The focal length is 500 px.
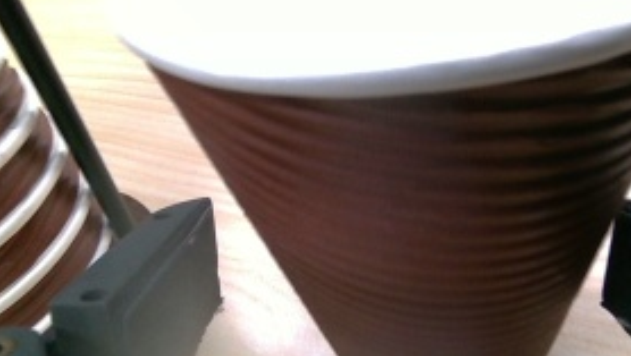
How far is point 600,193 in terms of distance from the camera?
6.2cm

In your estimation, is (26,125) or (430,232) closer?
(430,232)

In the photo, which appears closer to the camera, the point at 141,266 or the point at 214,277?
the point at 141,266

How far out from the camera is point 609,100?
0.049 metres

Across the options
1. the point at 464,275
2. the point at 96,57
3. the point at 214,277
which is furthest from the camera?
the point at 96,57

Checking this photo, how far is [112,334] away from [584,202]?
2.52 inches

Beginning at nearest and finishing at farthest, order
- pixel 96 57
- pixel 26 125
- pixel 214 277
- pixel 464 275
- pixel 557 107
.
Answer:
pixel 557 107 → pixel 464 275 → pixel 214 277 → pixel 26 125 → pixel 96 57

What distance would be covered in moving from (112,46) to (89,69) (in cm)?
2.9

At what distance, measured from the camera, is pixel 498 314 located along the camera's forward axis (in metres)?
0.077

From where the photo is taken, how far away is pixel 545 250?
6.7 cm

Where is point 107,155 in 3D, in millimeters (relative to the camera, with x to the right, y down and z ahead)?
(-97, -10, 244)

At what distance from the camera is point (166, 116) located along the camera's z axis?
0.262 m

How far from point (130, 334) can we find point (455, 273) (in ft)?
0.148

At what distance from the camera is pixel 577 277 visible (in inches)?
3.22

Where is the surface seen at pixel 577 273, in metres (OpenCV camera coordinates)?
(0.045, 0.016, 0.079)

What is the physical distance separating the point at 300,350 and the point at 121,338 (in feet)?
0.282

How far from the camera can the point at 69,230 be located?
0.458 feet

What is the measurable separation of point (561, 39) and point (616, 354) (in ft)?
0.381

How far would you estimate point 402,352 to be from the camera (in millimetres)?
91

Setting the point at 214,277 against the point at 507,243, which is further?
the point at 214,277

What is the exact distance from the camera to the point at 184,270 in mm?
85

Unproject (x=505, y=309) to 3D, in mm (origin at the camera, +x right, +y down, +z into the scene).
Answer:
(31, 21, 76)

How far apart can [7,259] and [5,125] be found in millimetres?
32
